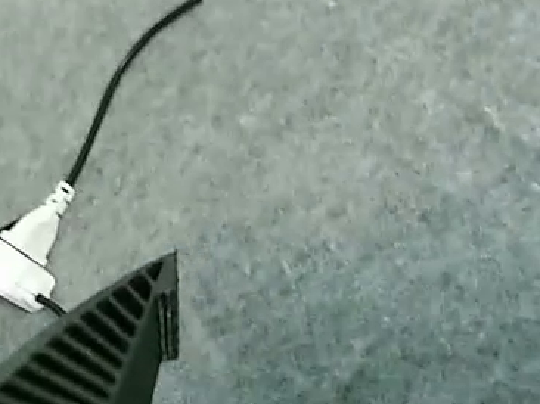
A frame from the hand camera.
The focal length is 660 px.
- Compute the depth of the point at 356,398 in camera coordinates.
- 22.8 centimetres.
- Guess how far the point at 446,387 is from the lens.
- Estimated at 22.0 centimetres.
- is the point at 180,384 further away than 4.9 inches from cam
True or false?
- true
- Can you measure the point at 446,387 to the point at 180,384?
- Roughly 9.6 centimetres in a straight line.
